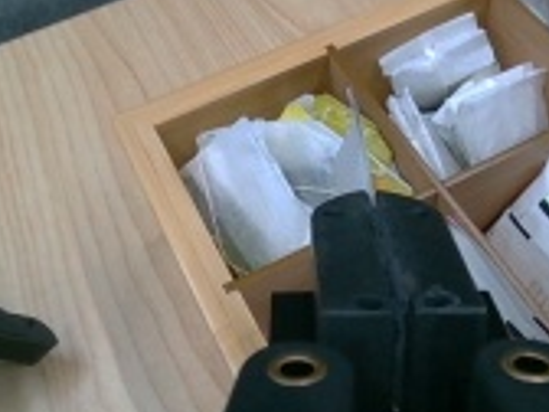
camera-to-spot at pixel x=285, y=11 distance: 14.7 inches
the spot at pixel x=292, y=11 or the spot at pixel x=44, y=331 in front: the spot at pixel x=44, y=331
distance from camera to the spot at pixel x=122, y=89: 14.0 inches
